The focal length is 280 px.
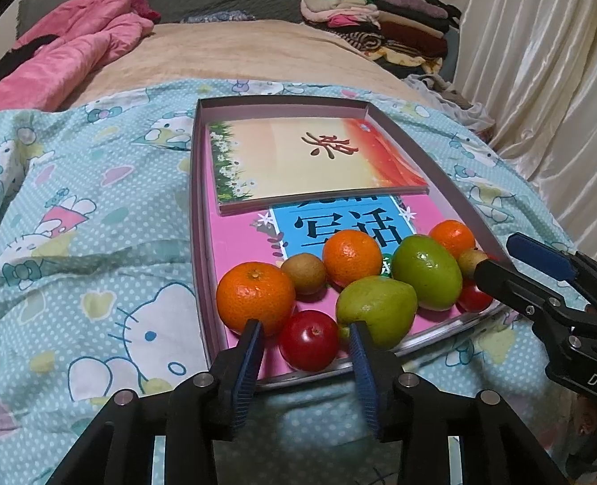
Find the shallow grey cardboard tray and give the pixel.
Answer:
(199, 202)

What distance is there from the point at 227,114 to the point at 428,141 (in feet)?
0.93

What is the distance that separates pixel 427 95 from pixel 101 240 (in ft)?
4.89

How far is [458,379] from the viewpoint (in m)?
0.15

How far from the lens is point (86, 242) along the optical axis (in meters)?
0.15

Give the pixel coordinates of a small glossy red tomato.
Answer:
(309, 341)

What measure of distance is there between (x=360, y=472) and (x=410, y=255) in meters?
0.13

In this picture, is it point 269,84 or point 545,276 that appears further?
point 269,84

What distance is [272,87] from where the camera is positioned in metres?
0.37

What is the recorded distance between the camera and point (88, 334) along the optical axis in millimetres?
124

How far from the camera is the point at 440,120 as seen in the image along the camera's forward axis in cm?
43.1

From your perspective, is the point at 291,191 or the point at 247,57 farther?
the point at 247,57

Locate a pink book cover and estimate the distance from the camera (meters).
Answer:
(244, 237), 0.190 meters

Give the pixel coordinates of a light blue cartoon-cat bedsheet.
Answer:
(70, 228)

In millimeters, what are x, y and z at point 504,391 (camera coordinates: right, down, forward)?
(154, 110, 140)

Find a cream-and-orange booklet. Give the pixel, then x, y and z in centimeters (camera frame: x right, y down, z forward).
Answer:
(315, 162), at (1.5, -7.4, 24.4)

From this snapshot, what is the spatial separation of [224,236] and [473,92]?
1.86 metres

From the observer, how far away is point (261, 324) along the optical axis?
0.11 m

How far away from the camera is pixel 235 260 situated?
0.18m

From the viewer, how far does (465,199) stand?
21.8 centimetres

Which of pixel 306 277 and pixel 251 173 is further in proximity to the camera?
pixel 251 173

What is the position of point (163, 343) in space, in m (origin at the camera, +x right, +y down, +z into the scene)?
(-0.076, 0.055, 0.134)
